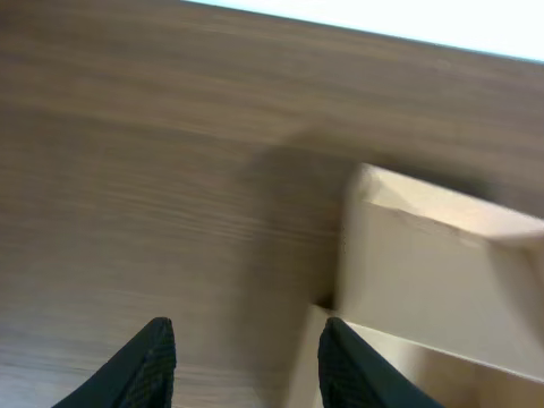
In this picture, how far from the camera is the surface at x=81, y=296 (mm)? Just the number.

368

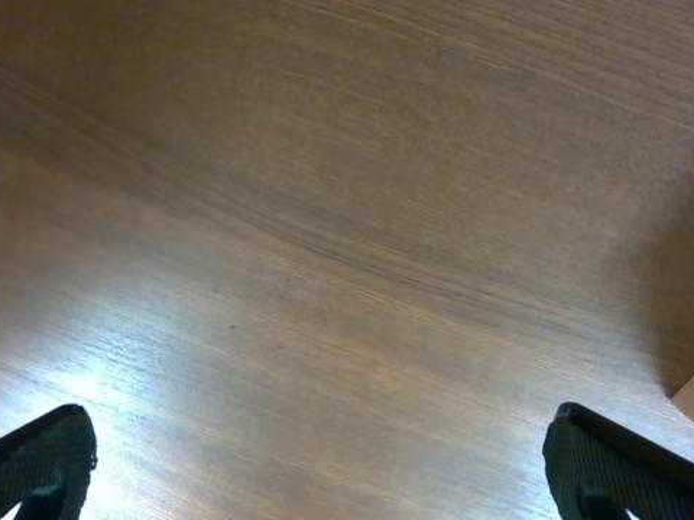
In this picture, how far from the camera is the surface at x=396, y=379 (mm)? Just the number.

370

